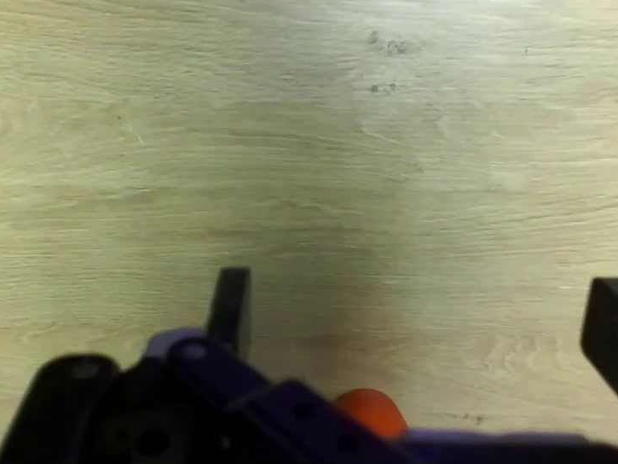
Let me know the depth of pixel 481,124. 41.2 cm
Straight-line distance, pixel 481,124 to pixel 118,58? 24.1 cm
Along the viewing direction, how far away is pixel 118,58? 40.5 cm
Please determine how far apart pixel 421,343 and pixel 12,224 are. 30.8 cm
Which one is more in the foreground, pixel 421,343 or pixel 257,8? pixel 257,8
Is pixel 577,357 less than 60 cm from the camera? yes
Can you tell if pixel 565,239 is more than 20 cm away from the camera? yes
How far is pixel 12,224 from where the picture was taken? 44.1 cm
